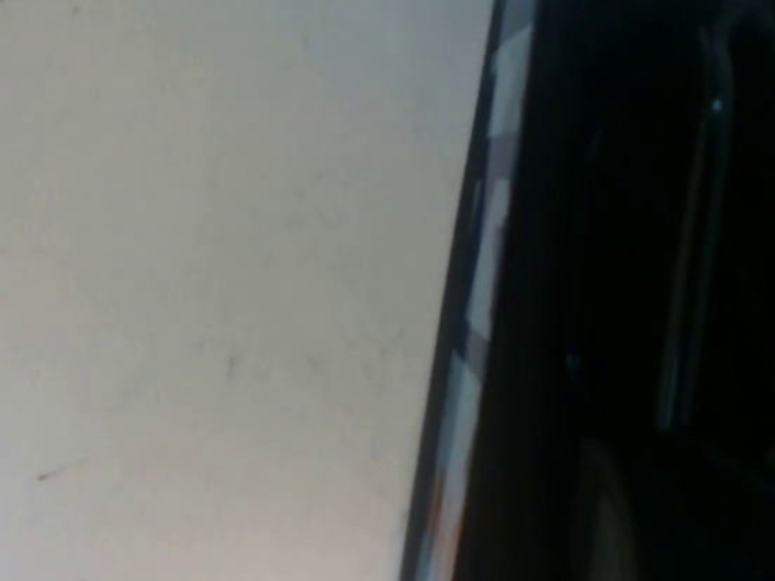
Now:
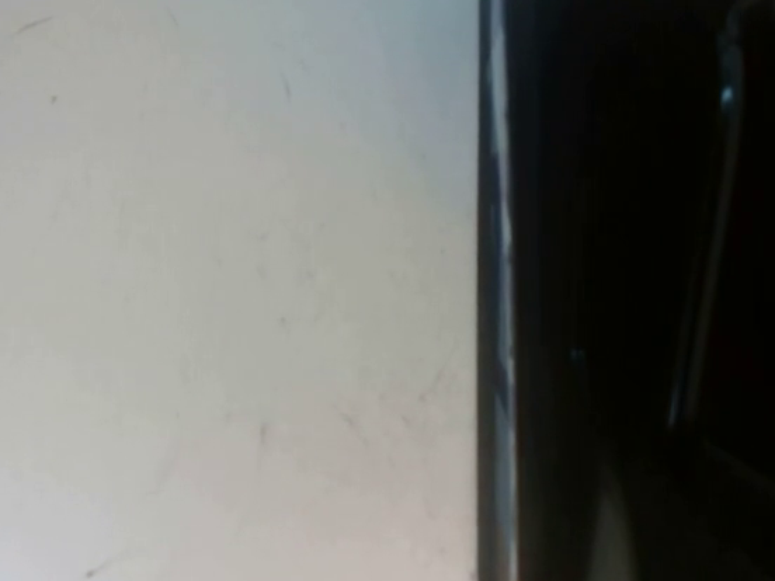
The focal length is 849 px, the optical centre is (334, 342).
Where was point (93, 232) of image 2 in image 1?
[95, 148]
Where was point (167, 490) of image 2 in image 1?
[131, 407]
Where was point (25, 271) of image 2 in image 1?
[21, 176]
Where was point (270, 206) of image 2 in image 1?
[272, 153]
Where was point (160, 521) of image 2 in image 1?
[120, 435]
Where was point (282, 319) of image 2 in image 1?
[267, 260]
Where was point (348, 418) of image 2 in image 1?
[315, 362]
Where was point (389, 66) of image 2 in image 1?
[403, 41]
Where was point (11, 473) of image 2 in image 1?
out of view
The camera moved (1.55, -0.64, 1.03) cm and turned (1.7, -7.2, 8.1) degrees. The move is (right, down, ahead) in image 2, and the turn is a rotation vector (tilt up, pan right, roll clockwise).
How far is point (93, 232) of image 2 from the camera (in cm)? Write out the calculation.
Match in image 1: (95, 148)
Lens distortion: small
With the camera's turn undone = (95, 148) rotated by (-1.7, 7.2, -8.1) degrees = (185, 206)
Shift in x = 185 - 93 = 92 px
Pixels from centre = 185 - 334 = -149 px
Depth = (focal length * move right - pixels from centre * move ahead) / shift = (849 * 1.55 - (-149) * 1.03) / 92 = (1315.95 - (-153.47)) / 92 = 1469.42 / 92 = 16.0 cm
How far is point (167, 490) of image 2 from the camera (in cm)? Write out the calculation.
Match in image 1: (131, 407)
Lens distortion: small
With the camera's turn undone = (131, 407) rotated by (-1.7, 7.2, -8.1) degrees = (253, 451)
Shift in x = 253 - 167 = 86 px
Pixels from centre = 253 - 334 = -81 px
Depth = (focal length * move right - pixels from centre * move ahead) / shift = (849 * 1.55 - (-81) * 1.03) / 86 = (1315.95 - (-83.43)) / 86 = 1399.38 / 86 = 16.3 cm
